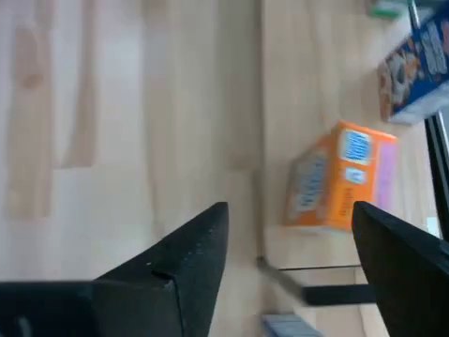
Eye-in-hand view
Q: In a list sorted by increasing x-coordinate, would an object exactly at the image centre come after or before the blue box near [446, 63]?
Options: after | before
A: before
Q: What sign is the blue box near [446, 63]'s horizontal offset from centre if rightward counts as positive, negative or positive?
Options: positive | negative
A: positive
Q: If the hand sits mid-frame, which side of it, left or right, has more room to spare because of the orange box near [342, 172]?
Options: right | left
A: left
